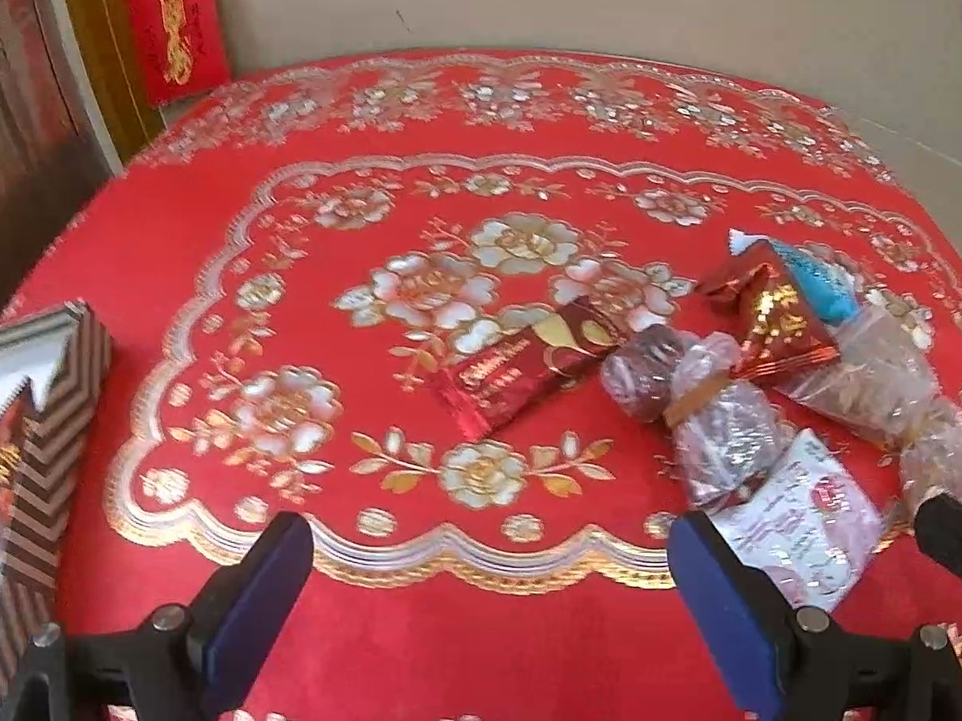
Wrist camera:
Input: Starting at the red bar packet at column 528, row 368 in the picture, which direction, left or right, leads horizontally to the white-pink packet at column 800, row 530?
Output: right
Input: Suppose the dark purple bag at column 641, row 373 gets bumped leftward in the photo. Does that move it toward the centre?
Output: yes
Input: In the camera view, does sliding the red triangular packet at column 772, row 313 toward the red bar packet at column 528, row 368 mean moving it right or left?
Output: left
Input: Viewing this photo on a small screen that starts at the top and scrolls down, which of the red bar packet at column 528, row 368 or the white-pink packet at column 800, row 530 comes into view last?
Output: the white-pink packet
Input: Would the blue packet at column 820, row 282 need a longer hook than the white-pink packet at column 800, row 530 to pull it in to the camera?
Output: yes
